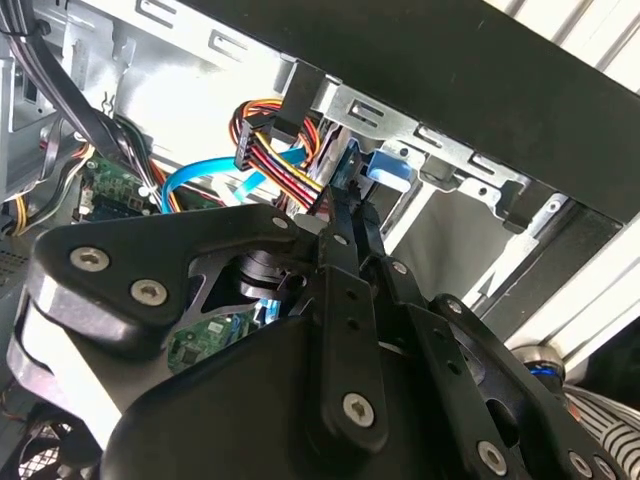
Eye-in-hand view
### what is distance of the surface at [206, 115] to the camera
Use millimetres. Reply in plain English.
In camera coordinates, the surface at [206, 115] has a depth of 303 millimetres.

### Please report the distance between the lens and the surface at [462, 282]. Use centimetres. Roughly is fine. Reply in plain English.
The z-distance from the camera to the surface at [462, 282] is 20 centimetres.

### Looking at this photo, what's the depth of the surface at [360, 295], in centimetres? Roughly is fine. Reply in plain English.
From the viewpoint of this photo, the surface at [360, 295] is 9 centimetres away.

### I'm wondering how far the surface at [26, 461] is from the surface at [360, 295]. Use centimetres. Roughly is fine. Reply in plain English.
The surface at [360, 295] and the surface at [26, 461] are 38 centimetres apart.

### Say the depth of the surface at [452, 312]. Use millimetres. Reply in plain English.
The surface at [452, 312] sits 116 millimetres from the camera.

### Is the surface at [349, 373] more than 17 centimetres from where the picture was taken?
no

